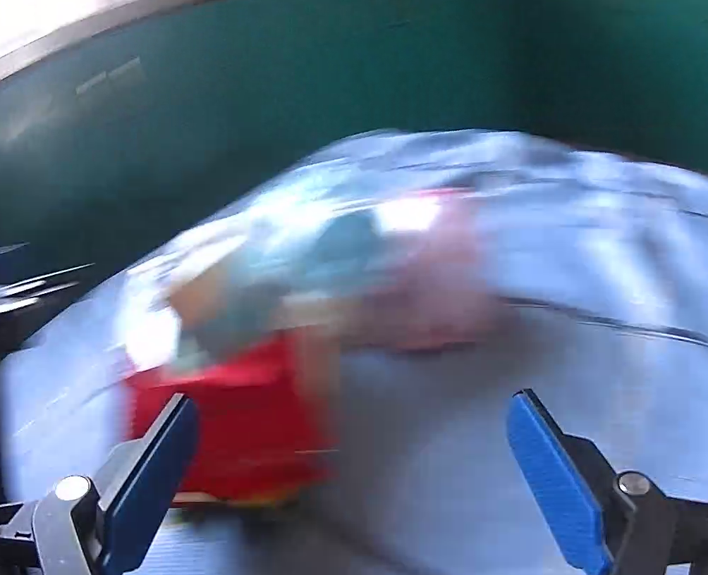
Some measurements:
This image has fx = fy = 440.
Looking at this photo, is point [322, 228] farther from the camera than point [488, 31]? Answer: Nope.
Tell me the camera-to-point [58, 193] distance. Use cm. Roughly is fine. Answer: 56 cm.
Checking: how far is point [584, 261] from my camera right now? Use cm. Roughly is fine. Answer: 27 cm.
